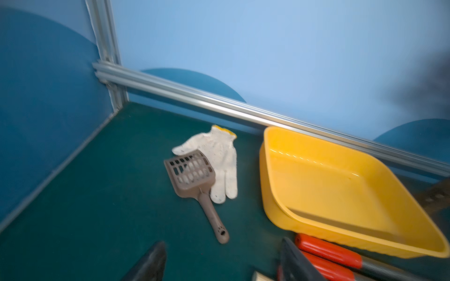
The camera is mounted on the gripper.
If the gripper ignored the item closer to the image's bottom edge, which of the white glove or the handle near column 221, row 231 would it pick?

The white glove

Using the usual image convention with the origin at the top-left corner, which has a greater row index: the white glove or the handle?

The handle

